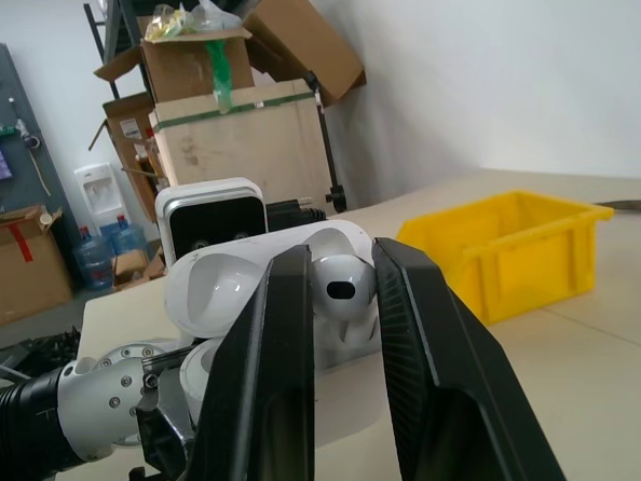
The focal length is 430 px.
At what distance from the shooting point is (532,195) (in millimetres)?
454

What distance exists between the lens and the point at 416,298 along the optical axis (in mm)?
70

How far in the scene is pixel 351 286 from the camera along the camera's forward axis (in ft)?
0.299

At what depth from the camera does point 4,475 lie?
218 millimetres

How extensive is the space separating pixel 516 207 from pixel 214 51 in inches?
29.83

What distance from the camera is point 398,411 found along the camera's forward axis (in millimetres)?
71

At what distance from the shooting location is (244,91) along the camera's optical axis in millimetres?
987

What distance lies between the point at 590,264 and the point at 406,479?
38.6 centimetres

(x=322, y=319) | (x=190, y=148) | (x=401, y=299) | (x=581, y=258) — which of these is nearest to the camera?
(x=401, y=299)

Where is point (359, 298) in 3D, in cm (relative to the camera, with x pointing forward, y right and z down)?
(9.2, 0.8, 1.2)

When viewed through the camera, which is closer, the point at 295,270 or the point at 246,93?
the point at 295,270

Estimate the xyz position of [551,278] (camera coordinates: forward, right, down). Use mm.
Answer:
(374, 203, 34)

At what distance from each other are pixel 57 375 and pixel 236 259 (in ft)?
0.540

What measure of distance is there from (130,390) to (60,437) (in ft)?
0.145

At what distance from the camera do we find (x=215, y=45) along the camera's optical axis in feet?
3.086

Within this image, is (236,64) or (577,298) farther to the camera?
(236,64)

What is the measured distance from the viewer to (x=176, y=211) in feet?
0.579

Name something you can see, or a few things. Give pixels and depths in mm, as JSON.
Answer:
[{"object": "earbuds", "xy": [338, 286], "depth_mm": 91}]
